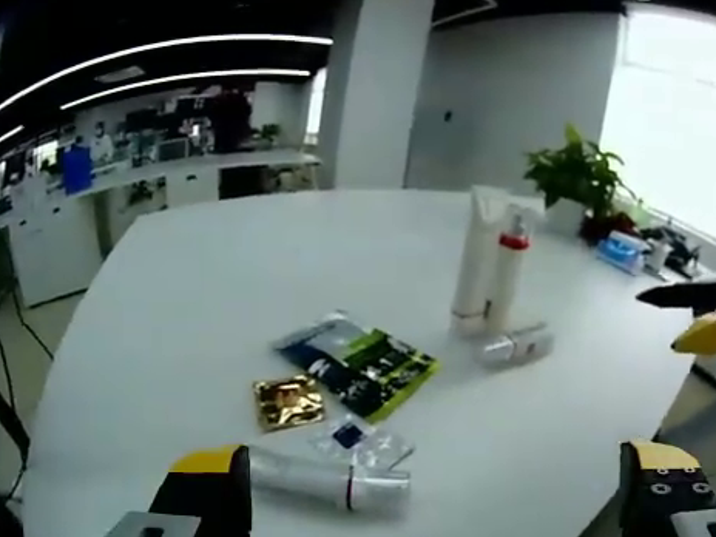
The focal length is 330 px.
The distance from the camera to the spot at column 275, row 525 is 6.7 in.
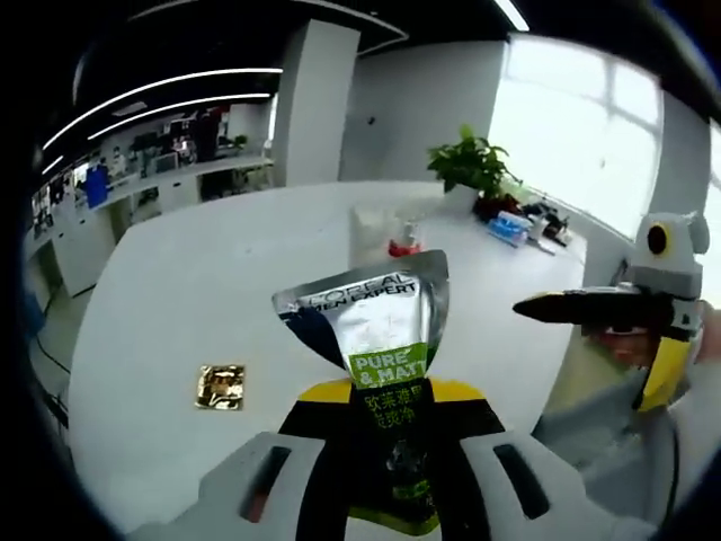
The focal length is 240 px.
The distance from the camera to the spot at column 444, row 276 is 5.8 in.
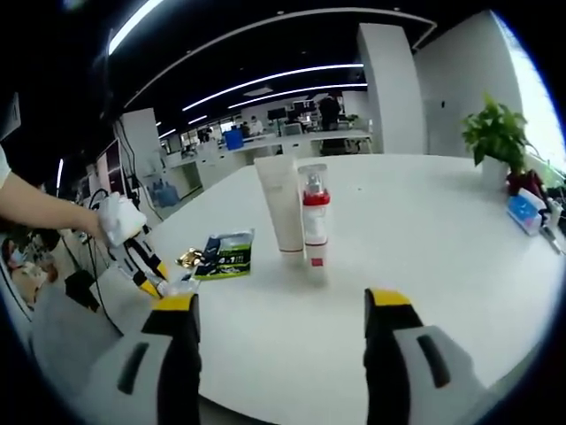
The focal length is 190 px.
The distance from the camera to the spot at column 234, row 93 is 176.4 in.
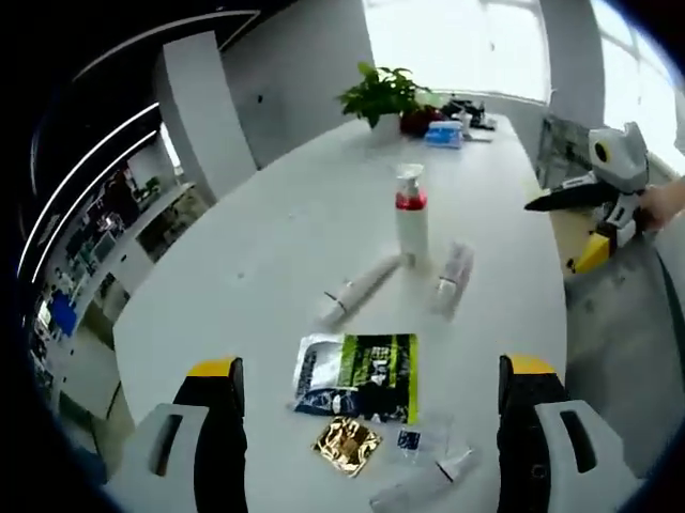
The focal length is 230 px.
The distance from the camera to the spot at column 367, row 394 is 9.2 in.
